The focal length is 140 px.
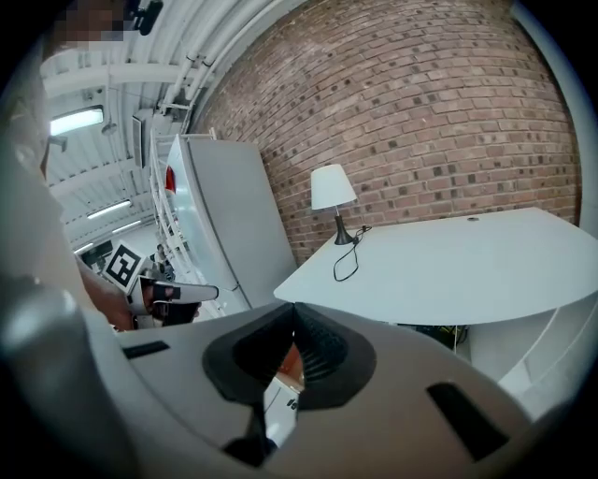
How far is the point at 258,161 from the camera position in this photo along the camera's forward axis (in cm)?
92.1

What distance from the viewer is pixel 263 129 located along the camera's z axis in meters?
0.920

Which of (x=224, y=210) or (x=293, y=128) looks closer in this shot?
(x=224, y=210)

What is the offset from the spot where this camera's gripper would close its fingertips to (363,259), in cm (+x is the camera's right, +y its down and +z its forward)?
(24.1, 3.1, 36.9)

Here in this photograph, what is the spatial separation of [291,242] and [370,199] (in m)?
0.685

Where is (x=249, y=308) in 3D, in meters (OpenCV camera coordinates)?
(-0.280, 0.415, 0.739)

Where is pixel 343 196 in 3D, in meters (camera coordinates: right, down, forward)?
(0.189, -0.162, 0.557)

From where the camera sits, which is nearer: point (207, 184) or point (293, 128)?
point (207, 184)

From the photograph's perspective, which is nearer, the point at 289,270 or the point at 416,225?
the point at 416,225

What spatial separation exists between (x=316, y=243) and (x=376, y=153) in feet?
2.264

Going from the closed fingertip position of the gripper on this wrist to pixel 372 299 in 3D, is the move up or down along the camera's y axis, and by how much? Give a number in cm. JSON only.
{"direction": "down", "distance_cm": 9.6}

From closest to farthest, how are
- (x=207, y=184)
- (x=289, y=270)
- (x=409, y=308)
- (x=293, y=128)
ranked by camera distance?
(x=409, y=308), (x=207, y=184), (x=293, y=128), (x=289, y=270)

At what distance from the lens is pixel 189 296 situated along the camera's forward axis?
183 millimetres

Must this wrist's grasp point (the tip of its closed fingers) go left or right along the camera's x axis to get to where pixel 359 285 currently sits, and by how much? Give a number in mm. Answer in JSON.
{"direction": "right", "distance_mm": 175}

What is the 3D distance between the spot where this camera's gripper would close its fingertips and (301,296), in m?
0.317

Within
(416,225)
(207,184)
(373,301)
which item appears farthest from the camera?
(207,184)

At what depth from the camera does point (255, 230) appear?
0.853 m

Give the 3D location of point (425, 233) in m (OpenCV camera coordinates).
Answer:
(0.533, -0.012, 0.471)

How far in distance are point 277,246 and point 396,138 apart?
3.129 feet

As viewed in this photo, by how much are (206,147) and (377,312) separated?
99.9cm

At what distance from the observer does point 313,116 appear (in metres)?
0.700

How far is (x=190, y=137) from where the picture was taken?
0.971 m

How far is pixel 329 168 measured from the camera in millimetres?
554

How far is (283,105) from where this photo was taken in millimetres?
760

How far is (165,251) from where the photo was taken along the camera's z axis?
2.237m

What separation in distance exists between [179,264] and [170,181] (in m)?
1.391

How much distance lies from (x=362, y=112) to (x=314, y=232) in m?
0.792
